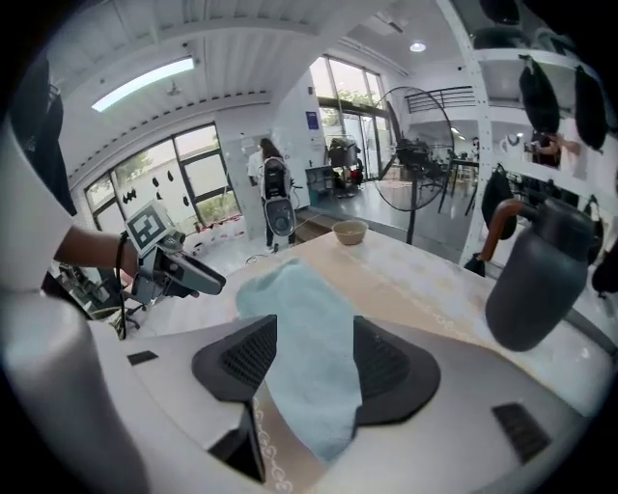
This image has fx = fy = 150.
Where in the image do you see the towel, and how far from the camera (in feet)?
309,338, 0.7 feet

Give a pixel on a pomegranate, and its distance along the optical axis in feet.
not found

